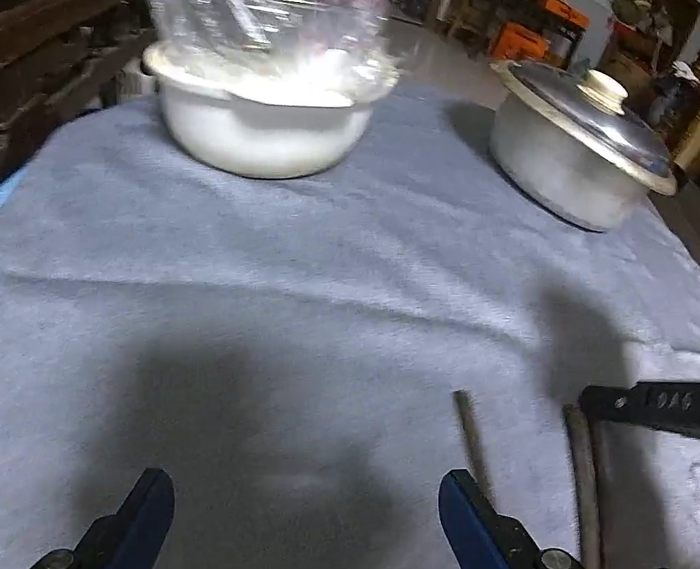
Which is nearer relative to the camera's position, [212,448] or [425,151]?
[212,448]

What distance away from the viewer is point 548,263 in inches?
12.83

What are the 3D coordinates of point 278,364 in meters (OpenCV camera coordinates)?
(-0.035, 0.039, 0.205)

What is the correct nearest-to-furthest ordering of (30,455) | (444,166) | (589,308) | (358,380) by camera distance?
(30,455) → (358,380) → (589,308) → (444,166)

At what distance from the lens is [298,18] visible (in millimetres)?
218

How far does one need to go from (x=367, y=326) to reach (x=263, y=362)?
0.062m

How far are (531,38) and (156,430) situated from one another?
14.027 ft

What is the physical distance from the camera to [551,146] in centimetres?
34.0

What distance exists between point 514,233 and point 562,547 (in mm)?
242

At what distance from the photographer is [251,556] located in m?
0.142

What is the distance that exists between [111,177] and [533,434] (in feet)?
1.077

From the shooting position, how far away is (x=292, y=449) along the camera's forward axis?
17.8 centimetres

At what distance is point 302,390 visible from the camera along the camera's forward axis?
199 mm

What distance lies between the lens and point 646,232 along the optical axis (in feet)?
1.495

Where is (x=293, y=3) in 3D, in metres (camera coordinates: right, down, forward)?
(-0.027, -0.170, 0.213)

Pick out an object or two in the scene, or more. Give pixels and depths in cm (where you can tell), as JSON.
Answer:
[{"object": "lidded aluminium pot", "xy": [573, 158], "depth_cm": 33.2}, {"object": "crinkly clear plastic bag", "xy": [261, 12]}, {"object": "white pot", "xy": [261, 130], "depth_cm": 25.9}]

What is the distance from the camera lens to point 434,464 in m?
0.189
